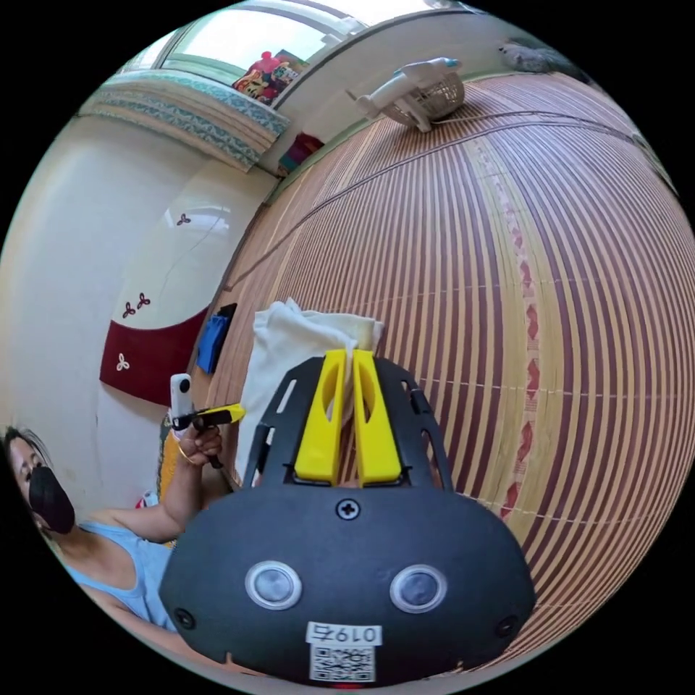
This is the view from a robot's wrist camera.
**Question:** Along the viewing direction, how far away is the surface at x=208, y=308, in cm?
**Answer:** 101.2 cm

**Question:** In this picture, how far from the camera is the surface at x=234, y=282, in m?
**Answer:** 0.970 m

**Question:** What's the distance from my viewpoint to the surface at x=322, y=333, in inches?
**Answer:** 8.3 in

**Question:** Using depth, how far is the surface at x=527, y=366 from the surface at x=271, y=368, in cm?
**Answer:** 31.5 cm

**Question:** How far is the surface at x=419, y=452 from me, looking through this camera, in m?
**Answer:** 0.063 m

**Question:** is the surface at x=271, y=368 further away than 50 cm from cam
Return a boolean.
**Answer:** False

